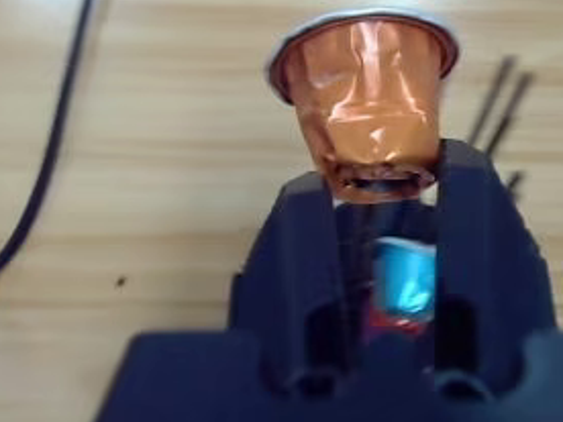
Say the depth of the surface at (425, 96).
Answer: Close to 10.8 cm.
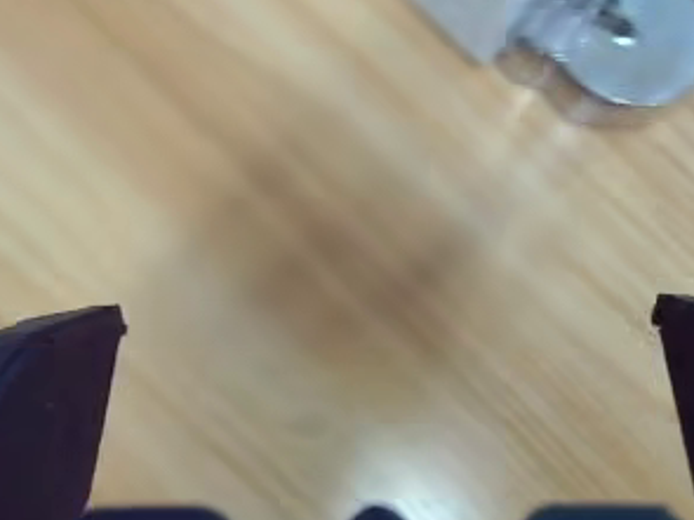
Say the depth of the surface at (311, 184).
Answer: Close to 27.7 cm.
